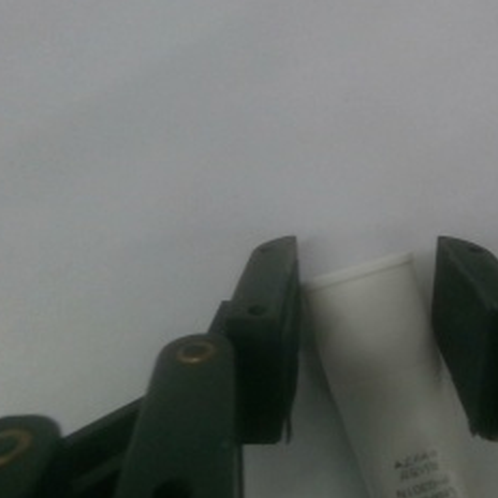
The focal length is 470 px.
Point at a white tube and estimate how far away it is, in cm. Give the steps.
Location: (393, 391)
Opposite edges: (341, 407), (441, 375)
Apparent size = √((441 − 341)² + (407 − 375)²) = 105 px
Actual size ≈ 1.9 cm
Depth = focal length × actual size / apparent size = 470 × 1.9 / 105 = 8.5 cm
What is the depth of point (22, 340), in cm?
10.5
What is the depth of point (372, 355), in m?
0.082
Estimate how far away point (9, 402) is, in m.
0.103
